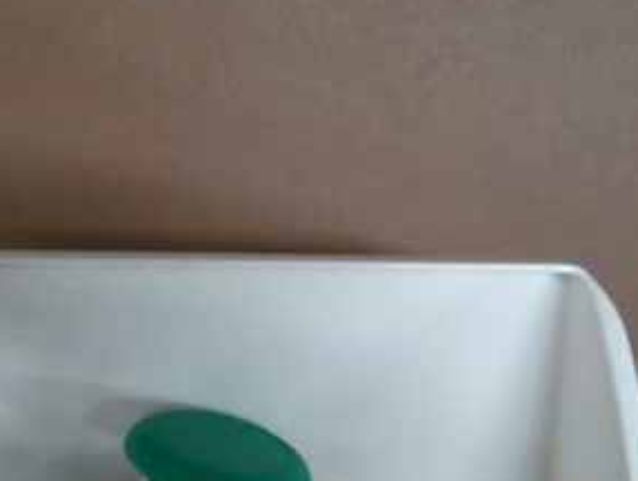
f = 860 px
distance camera point 634,290
10.8 inches

How far is point 447,301 from where the picture was taken?
7.4 inches

Looking at this photo, what's the depth of point 323,326?
7.4 inches

If I drew a straight line from point 323,326 to point 138,181, how long would it be?
3.8 inches

How far away from the viewer does point 85,473 sit?
7.4 inches

